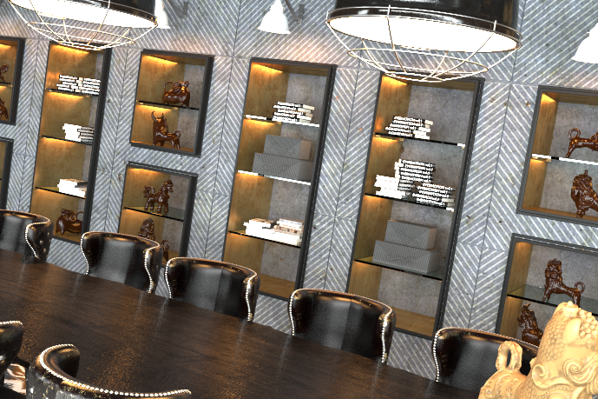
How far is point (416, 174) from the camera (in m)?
5.58
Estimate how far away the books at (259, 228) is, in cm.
626.8
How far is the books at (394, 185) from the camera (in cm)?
567.9
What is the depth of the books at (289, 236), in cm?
609.0
